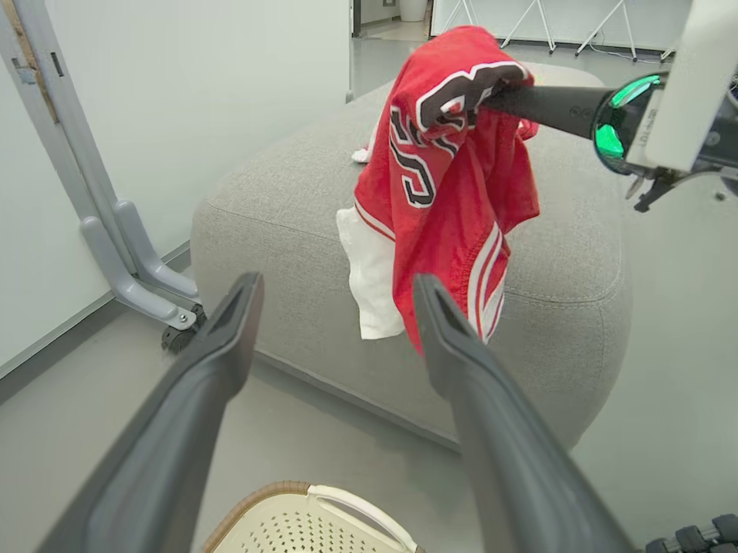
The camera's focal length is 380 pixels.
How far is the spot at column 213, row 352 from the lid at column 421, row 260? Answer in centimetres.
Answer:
Not in this picture.
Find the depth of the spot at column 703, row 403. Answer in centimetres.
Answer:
Approx. 66.3 cm.
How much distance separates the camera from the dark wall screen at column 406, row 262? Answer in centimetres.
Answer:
Not found.
